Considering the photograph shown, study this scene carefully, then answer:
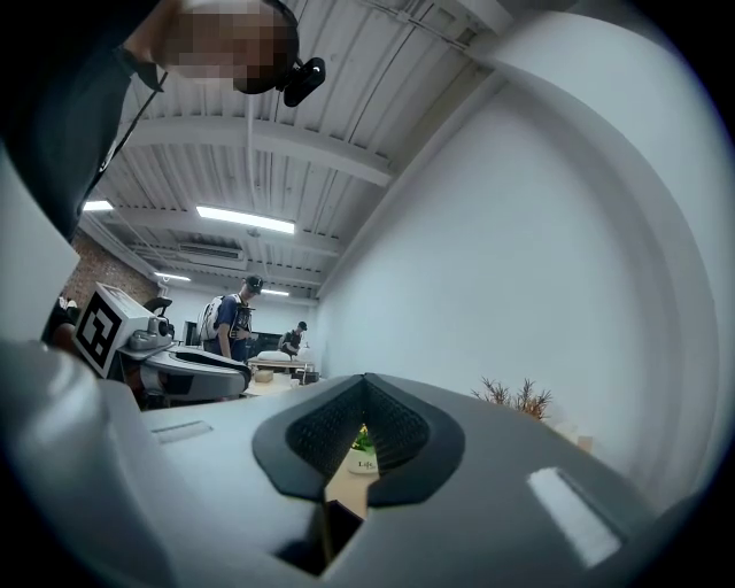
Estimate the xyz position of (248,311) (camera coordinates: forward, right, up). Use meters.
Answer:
(1.494, -1.174, -0.208)

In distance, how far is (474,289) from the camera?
0.88 meters

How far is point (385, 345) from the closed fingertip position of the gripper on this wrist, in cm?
152.6

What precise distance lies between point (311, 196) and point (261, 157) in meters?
0.80

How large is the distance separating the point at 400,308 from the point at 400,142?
1.75 metres

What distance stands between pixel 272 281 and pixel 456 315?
4112 millimetres

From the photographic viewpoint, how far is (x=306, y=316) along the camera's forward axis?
4121 mm

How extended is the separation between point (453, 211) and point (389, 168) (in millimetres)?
1085

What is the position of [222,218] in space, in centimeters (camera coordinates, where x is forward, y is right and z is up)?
(140.2, -151.6, 74.7)

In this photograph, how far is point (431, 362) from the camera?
106.6 cm

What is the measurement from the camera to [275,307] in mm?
3861

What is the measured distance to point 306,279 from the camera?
4.00 metres

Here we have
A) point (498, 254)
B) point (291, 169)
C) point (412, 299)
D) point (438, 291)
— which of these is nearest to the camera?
point (498, 254)

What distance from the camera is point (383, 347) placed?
5.178ft

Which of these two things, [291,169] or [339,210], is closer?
[291,169]

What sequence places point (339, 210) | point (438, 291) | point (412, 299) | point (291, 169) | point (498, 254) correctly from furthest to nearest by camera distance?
1. point (339, 210)
2. point (291, 169)
3. point (412, 299)
4. point (438, 291)
5. point (498, 254)

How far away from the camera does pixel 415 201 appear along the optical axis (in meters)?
1.49

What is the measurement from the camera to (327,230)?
278.7 cm

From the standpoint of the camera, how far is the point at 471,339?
0.85 meters

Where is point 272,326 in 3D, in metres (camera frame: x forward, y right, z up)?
(3.740, -2.257, -0.855)

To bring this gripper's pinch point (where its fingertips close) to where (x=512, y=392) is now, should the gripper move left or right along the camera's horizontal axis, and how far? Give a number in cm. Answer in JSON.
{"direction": "right", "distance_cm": 67.6}

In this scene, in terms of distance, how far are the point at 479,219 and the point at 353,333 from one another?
1846 mm

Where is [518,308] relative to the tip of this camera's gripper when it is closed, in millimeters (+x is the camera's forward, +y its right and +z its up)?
(552, 711, -30)

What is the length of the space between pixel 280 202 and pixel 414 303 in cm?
222.3

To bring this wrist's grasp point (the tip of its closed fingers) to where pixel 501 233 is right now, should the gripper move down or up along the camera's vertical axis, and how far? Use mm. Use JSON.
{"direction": "up", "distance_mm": 358}

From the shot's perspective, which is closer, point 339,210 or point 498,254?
point 498,254

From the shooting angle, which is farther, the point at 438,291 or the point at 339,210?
the point at 339,210
